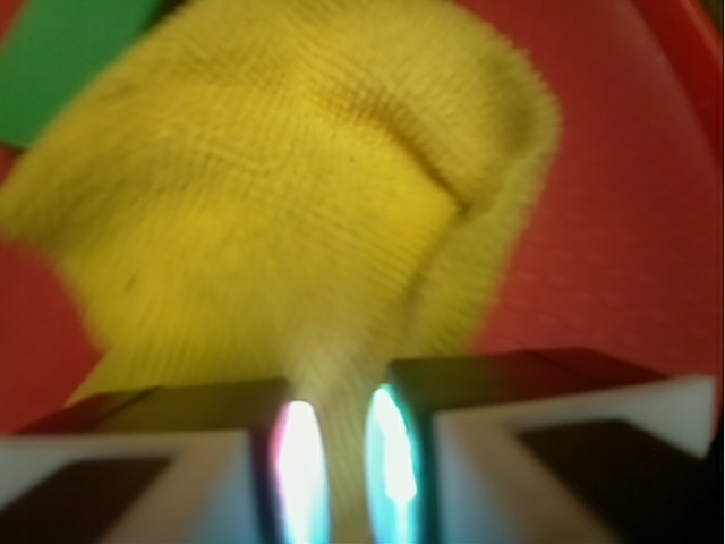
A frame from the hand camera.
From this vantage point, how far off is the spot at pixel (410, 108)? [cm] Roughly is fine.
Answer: Roughly 7 cm from the viewpoint.
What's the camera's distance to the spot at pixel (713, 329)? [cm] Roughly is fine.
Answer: That's 10 cm.
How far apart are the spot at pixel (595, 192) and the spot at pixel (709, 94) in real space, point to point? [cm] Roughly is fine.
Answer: approx 4 cm
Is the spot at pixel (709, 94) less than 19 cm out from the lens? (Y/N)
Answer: Y.
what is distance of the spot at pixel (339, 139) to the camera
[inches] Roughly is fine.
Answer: The depth is 3 in.
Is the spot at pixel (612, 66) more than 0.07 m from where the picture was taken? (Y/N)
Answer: Y.
